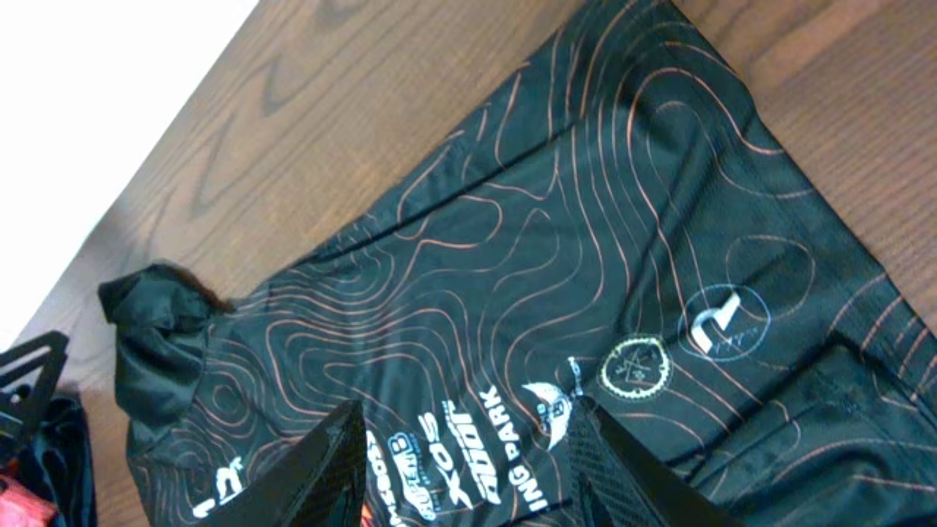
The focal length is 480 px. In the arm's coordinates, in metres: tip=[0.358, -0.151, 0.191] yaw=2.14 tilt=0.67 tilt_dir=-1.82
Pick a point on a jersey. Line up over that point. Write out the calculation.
Jersey: pixel (609, 256)
Going straight down, the gripper lands at: (632, 335)
Error right in the image ≈ -0.012 m
Error up in the image ≈ 0.046 m
Image right, in the arm's axes = (cos(yaw), sin(yaw)) = (cos(2.14), sin(2.14)) = (-0.539, 0.842)
Image up, in the arm's axes = (-sin(yaw), cos(yaw)) = (-0.842, -0.539)
Move = error right × image right + error up × image up = -0.012 × (-0.539, 0.842) + 0.046 × (-0.842, -0.539) = (-0.032, -0.035) m
New position = tip + move = (0.358, -0.151) + (-0.032, -0.035) = (0.326, -0.186) m
Length of the move = √((-0.032)² + (-0.035)²) = 0.047 m
Lined up before the move (within 0.02 m)? 0.047 ≥ 0.02, so no
